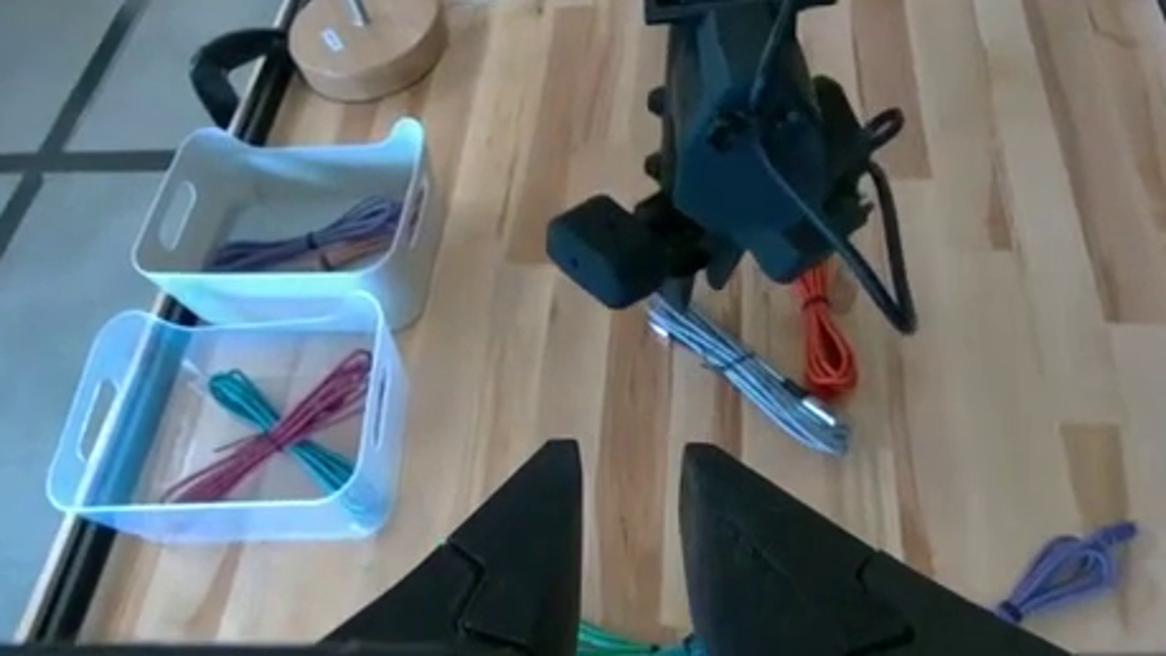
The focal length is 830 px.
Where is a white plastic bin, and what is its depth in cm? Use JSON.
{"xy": [148, 428], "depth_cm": 56.5}
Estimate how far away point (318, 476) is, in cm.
52.4
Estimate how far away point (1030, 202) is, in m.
0.559
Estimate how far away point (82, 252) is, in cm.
192.9
